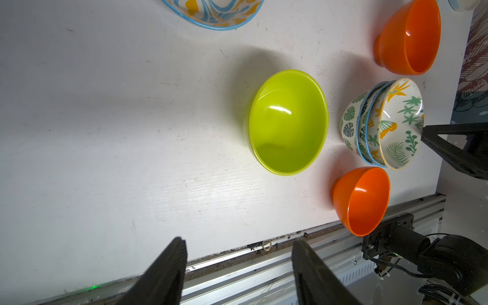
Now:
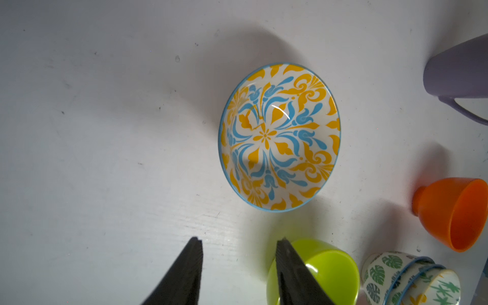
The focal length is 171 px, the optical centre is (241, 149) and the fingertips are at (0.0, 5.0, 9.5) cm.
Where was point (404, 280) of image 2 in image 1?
[370, 101]
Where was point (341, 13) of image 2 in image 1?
out of view
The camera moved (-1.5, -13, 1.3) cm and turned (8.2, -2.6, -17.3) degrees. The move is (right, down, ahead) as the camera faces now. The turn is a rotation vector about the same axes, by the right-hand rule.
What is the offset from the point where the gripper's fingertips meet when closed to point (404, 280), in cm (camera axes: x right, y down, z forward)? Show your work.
Match in image 1: (370, 101)
Lens distortion: small, but non-square pixels can throw off triangulation
Estimated depth ≈ 22.0 cm
Right of the camera ≈ 21.2 cm
Down from the camera ≈ 15.9 cm
Offset = (right, down, depth) − fingertips = (21.2, 15.9, 22.0) − (0.0, 5.0, 9.5) = (21.2, 10.9, 12.5) cm
Between the fingers? no
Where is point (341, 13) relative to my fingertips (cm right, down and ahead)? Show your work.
Match in image 1: out of view, so can't triangulate
Estimated depth ≈ 21.1 cm
Right of the camera ≈ 12.4 cm
Down from the camera ≈ -15.7 cm
Offset = (right, down, depth) − fingertips = (12.4, -15.7, 21.1) − (0.0, 5.0, 9.5) = (12.4, -20.7, 11.6) cm
Between the fingers? no
